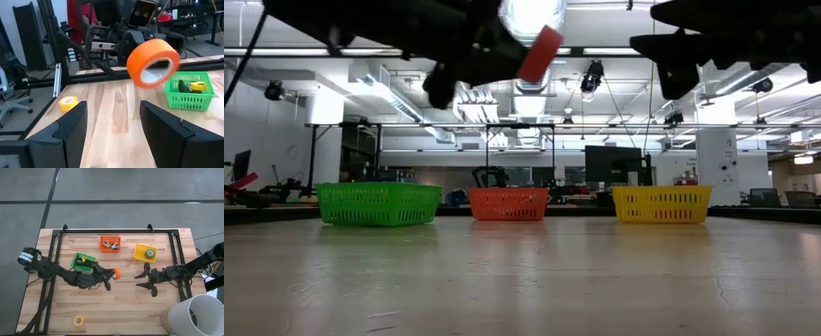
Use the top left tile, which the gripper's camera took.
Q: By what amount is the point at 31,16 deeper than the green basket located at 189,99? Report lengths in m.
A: 2.8 metres
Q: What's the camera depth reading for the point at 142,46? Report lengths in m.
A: 0.2 metres
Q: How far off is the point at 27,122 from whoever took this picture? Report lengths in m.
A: 1.9 metres
